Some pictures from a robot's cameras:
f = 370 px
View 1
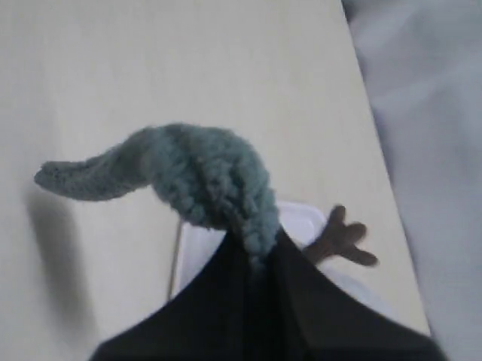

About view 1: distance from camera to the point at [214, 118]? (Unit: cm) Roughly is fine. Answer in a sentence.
It's roughly 44 cm from the lens.
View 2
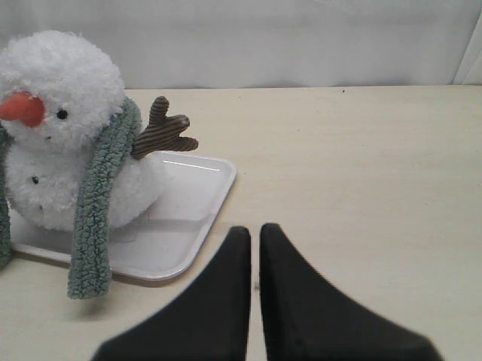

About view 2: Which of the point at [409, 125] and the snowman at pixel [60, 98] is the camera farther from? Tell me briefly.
The point at [409, 125], I'd say.
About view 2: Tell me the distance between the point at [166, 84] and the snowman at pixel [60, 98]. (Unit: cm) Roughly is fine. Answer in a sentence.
That's roughly 44 cm.
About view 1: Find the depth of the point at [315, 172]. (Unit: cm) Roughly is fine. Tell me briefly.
Approximately 51 cm.
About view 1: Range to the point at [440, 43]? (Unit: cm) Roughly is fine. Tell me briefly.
About 48 cm from the camera.
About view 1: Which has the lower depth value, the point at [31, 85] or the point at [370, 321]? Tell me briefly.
The point at [370, 321], by the look of it.
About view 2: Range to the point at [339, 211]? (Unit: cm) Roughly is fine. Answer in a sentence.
Its depth is about 41 cm.
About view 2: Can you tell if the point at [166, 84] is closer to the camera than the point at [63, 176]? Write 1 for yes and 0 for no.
0
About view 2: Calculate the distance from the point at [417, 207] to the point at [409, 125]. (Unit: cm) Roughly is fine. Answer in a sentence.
My estimate is 21 cm.
